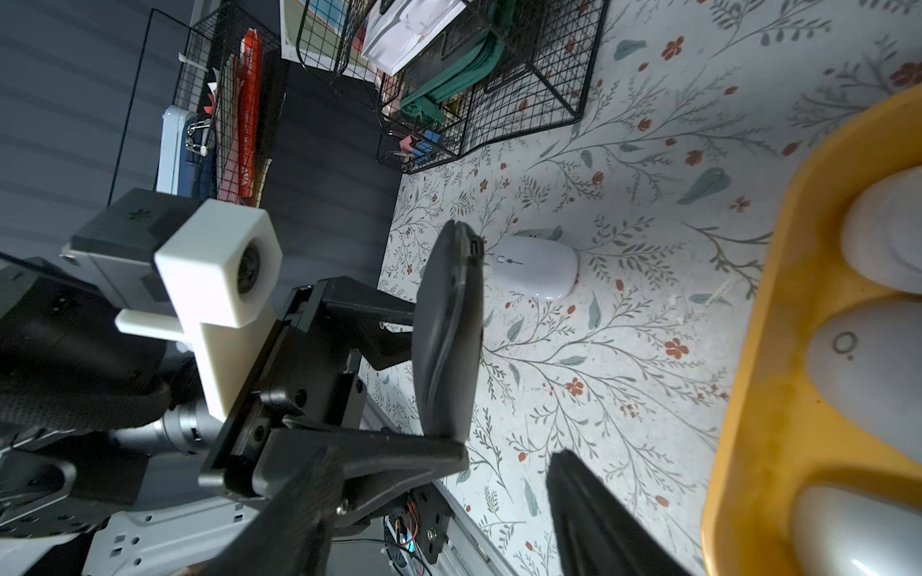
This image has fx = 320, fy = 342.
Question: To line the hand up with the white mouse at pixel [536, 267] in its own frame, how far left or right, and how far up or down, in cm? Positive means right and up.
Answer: [+8.7, -4.4]

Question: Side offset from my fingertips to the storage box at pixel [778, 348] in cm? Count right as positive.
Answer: +16.7

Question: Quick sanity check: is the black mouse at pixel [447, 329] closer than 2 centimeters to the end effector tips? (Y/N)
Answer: N

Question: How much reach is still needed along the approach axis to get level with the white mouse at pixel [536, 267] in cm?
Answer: 23.4

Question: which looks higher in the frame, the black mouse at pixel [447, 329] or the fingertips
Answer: the black mouse at pixel [447, 329]

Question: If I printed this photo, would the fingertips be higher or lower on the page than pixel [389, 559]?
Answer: higher

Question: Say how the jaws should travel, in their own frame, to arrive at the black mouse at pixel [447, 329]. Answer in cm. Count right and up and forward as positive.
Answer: [-0.1, +2.3, +3.3]

